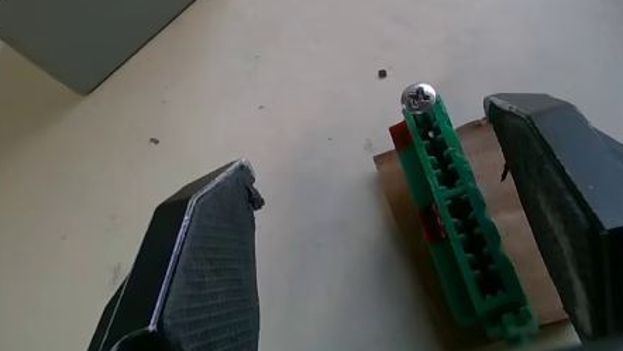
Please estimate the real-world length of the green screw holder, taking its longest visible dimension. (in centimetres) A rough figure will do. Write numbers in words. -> five centimetres
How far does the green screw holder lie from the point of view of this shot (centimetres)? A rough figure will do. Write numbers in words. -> eleven centimetres
